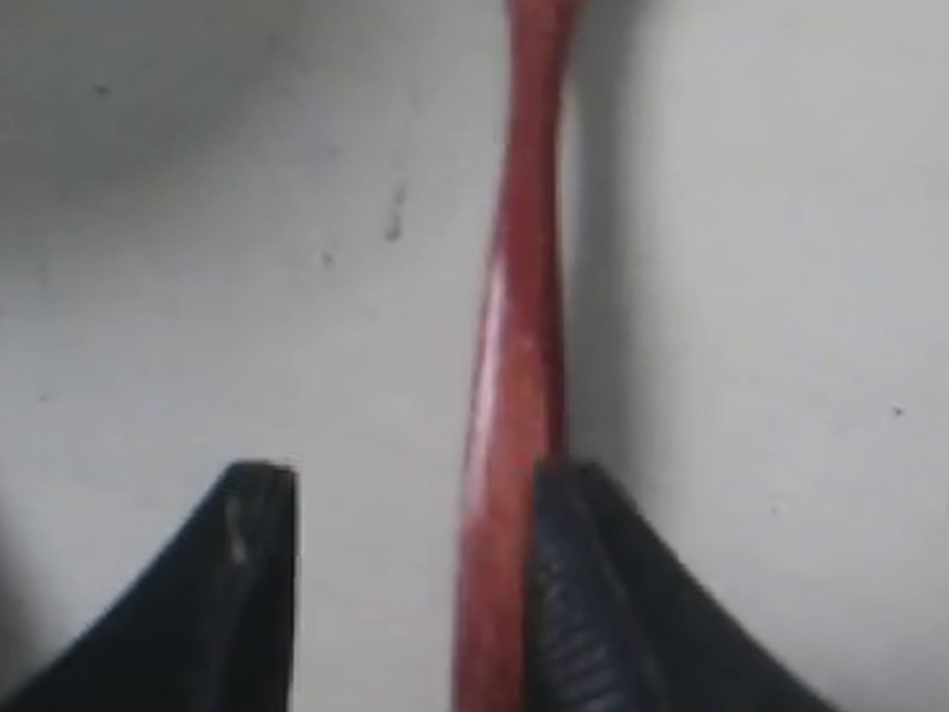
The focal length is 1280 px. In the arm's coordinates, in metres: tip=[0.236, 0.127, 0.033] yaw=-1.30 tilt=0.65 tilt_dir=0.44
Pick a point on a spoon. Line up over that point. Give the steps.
Spoon: pixel (523, 289)
Where the gripper would land: (457, 559)
Error right in the image ≈ 0.009 m
Error up in the image ≈ 0.034 m
Image right, in the arm's axes = (cos(yaw), sin(yaw)) = (cos(-1.30), sin(-1.30)) = (0.267, -0.964)
Image up, in the arm's axes = (-sin(yaw), cos(yaw)) = (0.964, 0.267)
Move = error right × image right + error up × image up = 0.009 × (0.267, -0.964) + 0.034 × (0.964, 0.267) = (0.035, 0.000) m
Target = tip + move = (0.236, 0.127) + (0.035, 0.000) = (0.271, 0.127) m
Distance to move = √(0.035² + 0.000²) = 0.035 m
Already lined up (within 0.02 m)? 0.035 ≥ 0.02, so no
